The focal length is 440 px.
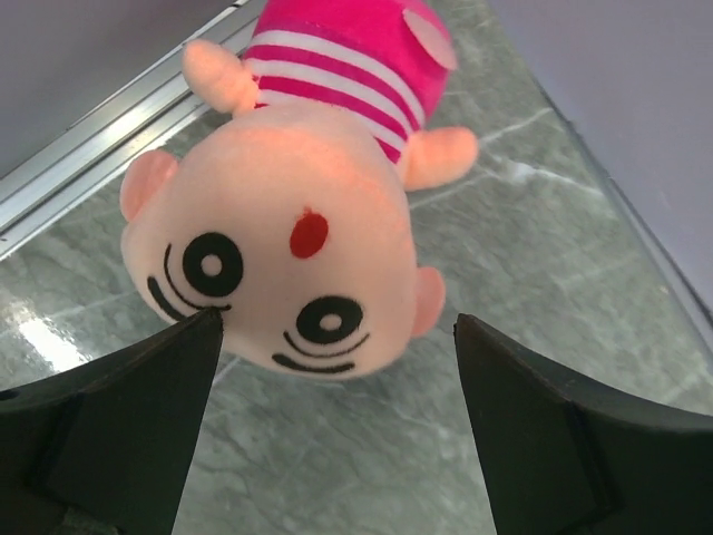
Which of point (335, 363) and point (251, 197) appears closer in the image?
point (251, 197)

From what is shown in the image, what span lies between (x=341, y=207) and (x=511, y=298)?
17.3 cm

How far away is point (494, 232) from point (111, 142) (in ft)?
0.702

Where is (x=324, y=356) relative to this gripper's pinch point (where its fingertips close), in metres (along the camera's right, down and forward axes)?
(-0.005, 0.012, 0.004)

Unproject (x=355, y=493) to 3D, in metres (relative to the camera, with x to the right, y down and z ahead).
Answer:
(0.001, 0.129, 0.250)

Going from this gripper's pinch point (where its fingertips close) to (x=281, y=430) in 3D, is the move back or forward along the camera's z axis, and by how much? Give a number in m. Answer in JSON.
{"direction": "forward", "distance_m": 0.087}

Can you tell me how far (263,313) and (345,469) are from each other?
0.477ft

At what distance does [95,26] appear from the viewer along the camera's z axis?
0.602 ft

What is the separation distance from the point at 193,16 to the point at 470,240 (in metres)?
0.191

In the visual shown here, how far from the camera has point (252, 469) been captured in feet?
0.766

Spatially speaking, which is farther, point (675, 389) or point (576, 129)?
point (675, 389)

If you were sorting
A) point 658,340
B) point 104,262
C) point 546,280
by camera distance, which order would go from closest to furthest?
point 104,262, point 546,280, point 658,340

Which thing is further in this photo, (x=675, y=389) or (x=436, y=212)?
(x=675, y=389)

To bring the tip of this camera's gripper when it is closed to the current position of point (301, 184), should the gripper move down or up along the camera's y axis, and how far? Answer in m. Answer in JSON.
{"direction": "up", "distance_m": 0.044}

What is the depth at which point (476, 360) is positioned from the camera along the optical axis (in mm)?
124

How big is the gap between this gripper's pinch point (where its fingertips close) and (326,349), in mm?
11

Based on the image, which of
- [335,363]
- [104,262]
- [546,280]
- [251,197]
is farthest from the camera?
[546,280]

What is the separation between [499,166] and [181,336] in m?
0.216

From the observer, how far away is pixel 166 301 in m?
0.148

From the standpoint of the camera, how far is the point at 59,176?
0.204m

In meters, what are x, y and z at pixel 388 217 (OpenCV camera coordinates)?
(0.011, -0.017, 0.143)

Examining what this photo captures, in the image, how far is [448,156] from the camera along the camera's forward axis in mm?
180

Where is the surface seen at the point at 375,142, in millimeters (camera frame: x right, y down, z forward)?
(8, -47, 159)

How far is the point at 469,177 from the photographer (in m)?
0.260

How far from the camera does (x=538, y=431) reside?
82mm

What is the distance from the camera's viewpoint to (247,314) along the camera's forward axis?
145 mm

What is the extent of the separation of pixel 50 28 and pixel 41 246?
3.70 inches
